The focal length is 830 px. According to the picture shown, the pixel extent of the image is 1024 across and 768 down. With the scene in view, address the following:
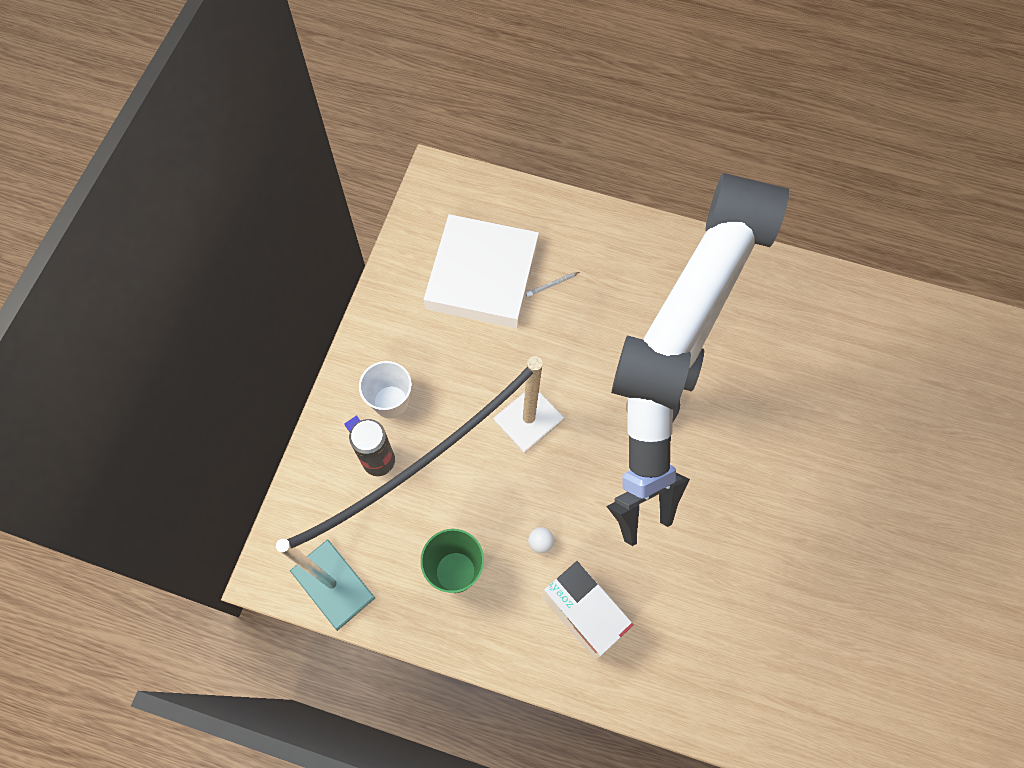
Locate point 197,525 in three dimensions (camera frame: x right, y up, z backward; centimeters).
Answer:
(-60.0, -27.0, -158.8)

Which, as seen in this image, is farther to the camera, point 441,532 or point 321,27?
point 321,27

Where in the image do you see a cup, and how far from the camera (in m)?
(452, 560), 1.275 m

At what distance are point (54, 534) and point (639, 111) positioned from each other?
6.617 ft

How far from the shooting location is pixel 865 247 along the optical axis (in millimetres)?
2376

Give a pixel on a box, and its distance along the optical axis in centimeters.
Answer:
(481,271), 142.2 centimeters

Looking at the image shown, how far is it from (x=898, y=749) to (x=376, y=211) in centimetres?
183.5

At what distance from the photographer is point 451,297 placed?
4.602 ft

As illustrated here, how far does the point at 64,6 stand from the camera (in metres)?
2.65

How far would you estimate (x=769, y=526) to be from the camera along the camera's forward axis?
1.31 metres

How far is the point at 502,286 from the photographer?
141.2 centimetres

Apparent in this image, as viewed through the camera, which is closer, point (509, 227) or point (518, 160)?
point (509, 227)

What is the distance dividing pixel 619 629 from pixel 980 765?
55.4cm

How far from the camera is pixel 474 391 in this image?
1382 millimetres

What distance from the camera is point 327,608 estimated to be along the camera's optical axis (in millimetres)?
1235

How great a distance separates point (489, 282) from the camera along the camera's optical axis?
1414 millimetres

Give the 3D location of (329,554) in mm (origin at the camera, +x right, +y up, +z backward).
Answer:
(-277, -259, -1264)

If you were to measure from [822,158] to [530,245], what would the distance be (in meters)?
1.44

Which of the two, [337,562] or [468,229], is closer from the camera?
[337,562]
